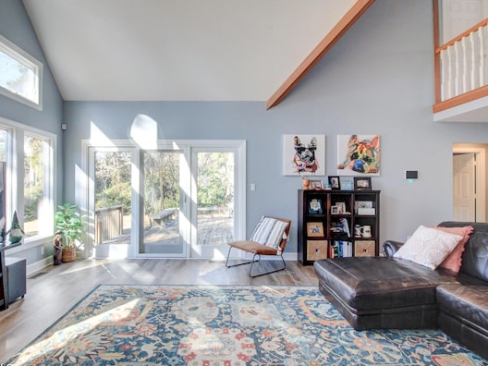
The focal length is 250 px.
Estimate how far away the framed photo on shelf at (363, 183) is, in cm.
419.9
